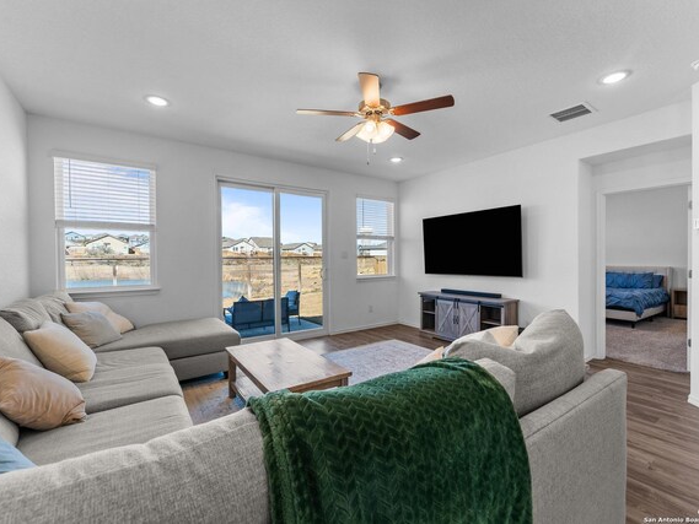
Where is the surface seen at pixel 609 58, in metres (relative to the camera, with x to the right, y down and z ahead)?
(1.81, -1.41, 2.23)

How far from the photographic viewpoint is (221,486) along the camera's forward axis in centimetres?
54

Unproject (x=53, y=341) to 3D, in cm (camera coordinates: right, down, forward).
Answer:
(-183, 49, 206)

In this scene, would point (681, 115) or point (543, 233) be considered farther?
point (543, 233)

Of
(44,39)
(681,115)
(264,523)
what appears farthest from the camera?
(681,115)

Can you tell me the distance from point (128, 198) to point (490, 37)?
3.79 m

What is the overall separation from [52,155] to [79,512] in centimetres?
405

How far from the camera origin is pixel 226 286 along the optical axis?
4321 millimetres

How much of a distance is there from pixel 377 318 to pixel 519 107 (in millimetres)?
3756

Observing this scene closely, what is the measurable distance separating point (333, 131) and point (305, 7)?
1.74m

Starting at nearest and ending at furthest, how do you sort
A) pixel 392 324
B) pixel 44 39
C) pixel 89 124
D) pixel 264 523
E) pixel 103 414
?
pixel 264 523 < pixel 103 414 < pixel 44 39 < pixel 89 124 < pixel 392 324

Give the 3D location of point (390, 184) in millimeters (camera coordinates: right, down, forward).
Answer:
(729, -1385, 5825)

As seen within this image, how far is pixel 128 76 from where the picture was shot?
99.1 inches

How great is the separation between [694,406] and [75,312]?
17.0 ft

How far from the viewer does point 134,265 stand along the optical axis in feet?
12.3

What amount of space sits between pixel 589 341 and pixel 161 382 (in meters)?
4.26

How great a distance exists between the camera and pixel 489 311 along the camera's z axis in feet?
14.6

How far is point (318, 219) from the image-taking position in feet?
16.5

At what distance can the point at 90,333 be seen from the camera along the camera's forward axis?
2.76 meters

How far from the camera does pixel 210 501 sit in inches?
20.7

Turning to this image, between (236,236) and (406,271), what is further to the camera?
(406,271)

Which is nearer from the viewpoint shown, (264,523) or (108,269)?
(264,523)

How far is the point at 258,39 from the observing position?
82.1 inches
